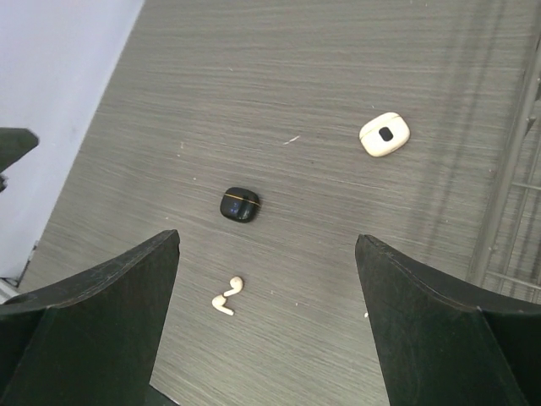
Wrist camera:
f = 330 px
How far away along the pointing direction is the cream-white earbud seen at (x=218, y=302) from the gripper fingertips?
9.0 cm.
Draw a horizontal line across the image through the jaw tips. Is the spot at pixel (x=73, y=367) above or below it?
Below.
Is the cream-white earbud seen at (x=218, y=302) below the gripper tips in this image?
Yes.
